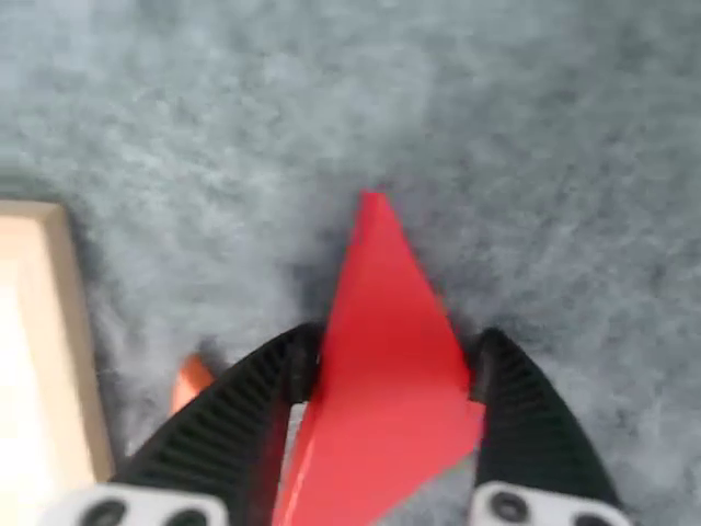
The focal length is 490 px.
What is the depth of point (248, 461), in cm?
8.5
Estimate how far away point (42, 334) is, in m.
0.111
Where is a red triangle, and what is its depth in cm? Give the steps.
Position in the image: (390, 419)
Opposite edges: (322, 358), (467, 398)
Size in the image = √((467 - 322)² + (398 - 358)²) = 150 px
Physical size ≈ 3.4 cm
Depth = focal length × physical size / size in the image = 490 × 3.4 / 150 = 11.1 cm
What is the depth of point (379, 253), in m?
0.100
